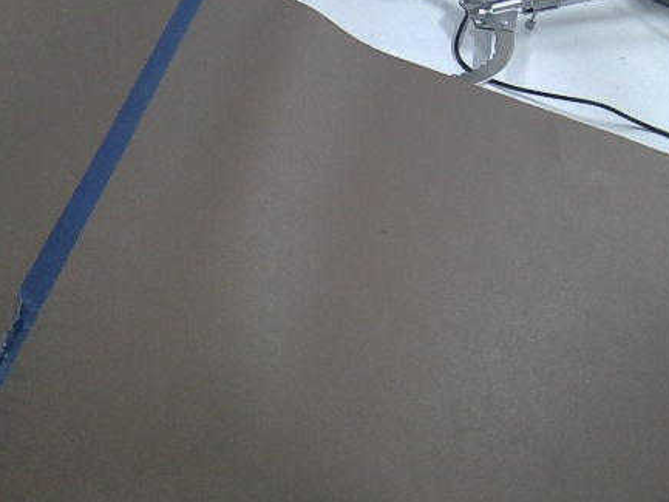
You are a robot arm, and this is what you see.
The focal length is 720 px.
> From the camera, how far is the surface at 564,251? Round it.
34 cm.
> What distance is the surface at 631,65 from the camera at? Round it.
63 cm.
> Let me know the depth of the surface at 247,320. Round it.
27 cm.
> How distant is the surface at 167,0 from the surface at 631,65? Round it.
43 cm.
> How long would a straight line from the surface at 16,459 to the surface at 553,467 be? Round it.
19 cm.
